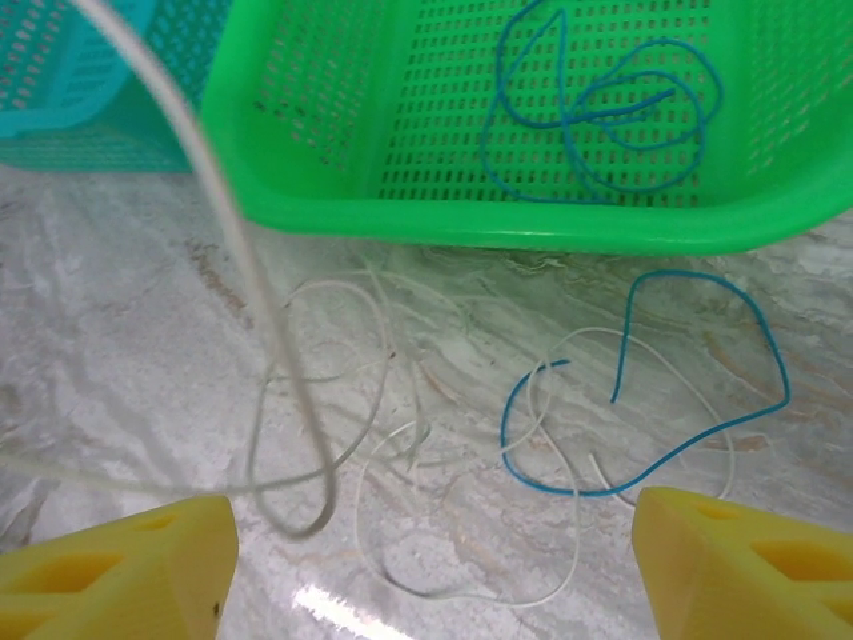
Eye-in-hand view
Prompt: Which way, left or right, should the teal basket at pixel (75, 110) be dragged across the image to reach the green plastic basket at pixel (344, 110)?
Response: right

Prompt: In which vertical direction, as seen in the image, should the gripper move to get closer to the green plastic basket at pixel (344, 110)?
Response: up

